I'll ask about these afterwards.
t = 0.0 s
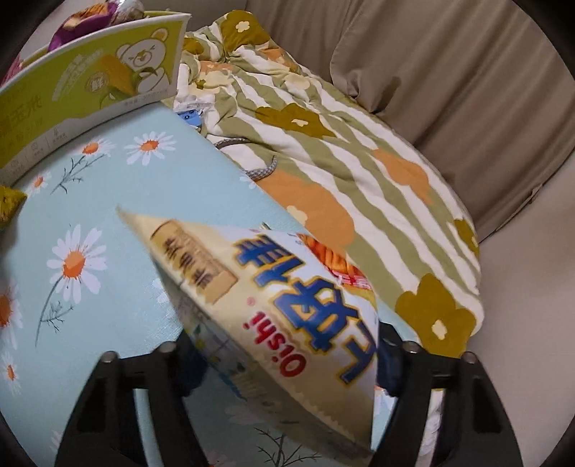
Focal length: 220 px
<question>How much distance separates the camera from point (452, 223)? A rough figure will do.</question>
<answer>Around 61cm</answer>
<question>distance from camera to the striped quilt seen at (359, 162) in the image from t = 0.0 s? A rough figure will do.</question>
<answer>Around 55cm</answer>
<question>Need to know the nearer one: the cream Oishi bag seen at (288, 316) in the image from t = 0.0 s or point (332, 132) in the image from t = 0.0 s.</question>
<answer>The cream Oishi bag seen at (288, 316) in the image from t = 0.0 s</answer>
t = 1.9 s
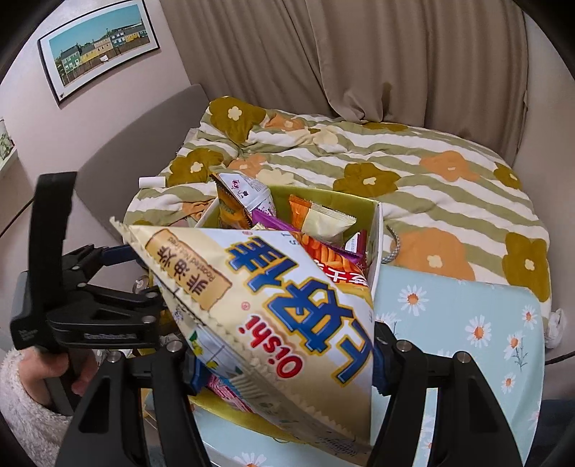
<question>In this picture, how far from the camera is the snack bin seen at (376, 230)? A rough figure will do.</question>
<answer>Around 25cm</answer>
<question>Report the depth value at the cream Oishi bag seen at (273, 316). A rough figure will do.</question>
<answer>Around 7cm</answer>
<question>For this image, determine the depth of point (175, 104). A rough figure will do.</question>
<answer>Around 96cm</answer>
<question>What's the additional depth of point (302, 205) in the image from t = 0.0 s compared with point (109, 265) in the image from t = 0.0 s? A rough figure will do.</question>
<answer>Around 31cm</answer>
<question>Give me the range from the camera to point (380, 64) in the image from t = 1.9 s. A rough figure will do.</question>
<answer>Around 77cm</answer>
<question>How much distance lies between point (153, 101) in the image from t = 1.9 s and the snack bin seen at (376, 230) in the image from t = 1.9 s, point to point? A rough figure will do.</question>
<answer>Around 132cm</answer>
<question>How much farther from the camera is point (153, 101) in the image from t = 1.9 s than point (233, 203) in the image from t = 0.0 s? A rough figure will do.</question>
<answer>71cm</answer>
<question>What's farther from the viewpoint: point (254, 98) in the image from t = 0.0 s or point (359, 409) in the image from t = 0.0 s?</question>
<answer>Point (254, 98) in the image from t = 0.0 s</answer>
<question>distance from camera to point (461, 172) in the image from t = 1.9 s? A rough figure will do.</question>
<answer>Around 64cm</answer>
